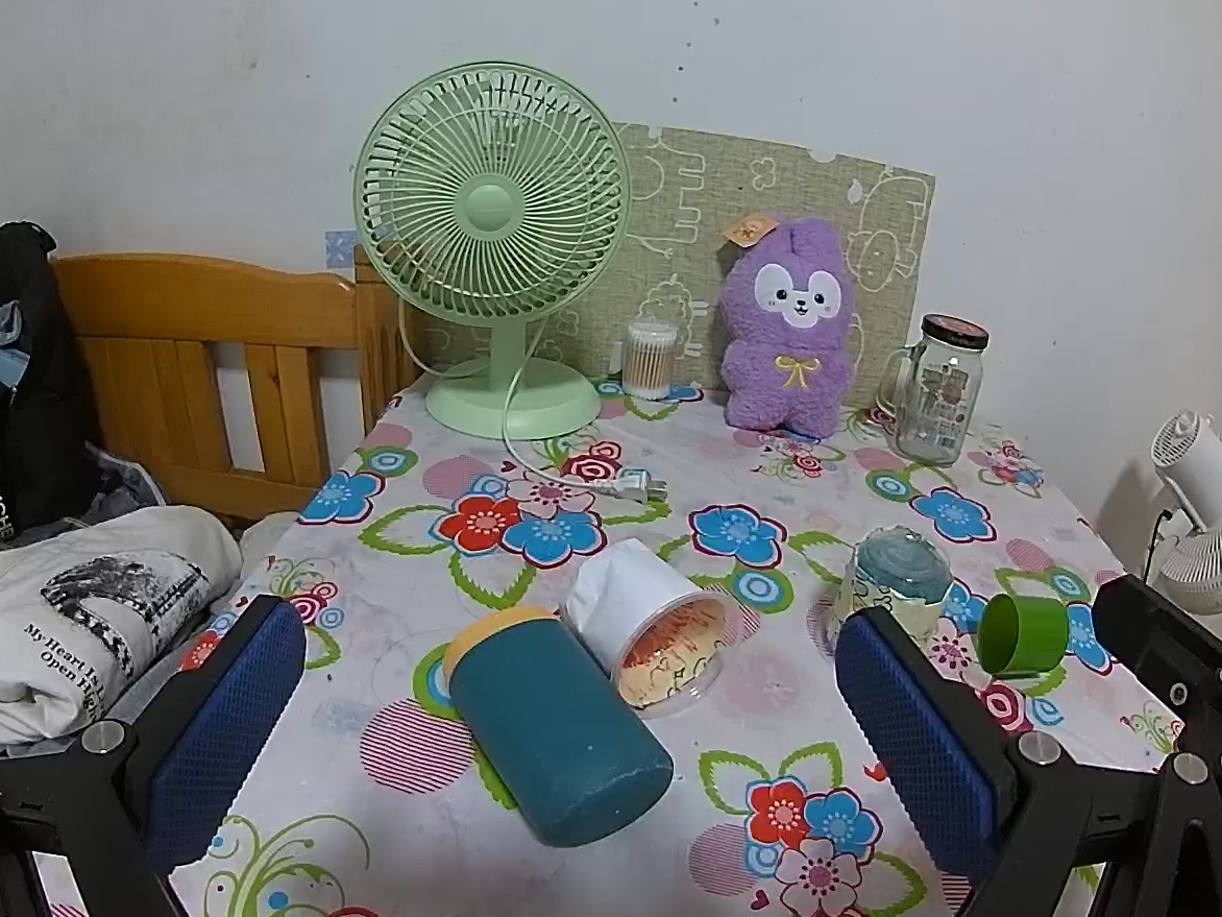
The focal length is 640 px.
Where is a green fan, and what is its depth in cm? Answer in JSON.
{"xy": [493, 181], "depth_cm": 45.8}
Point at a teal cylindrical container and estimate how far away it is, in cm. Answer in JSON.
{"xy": [580, 765], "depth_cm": 22.6}
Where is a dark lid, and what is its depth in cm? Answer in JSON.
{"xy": [956, 332], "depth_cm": 53.3}
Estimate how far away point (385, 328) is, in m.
0.698
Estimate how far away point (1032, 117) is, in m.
0.550
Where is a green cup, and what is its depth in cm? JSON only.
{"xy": [1020, 633], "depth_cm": 29.8}
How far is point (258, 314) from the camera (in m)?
0.713
